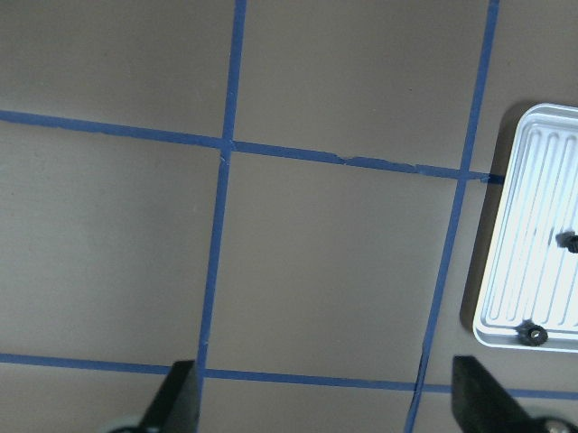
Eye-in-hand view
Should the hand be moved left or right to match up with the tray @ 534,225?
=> right
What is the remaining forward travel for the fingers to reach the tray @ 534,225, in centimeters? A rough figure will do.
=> 29 centimeters from the fingertips.
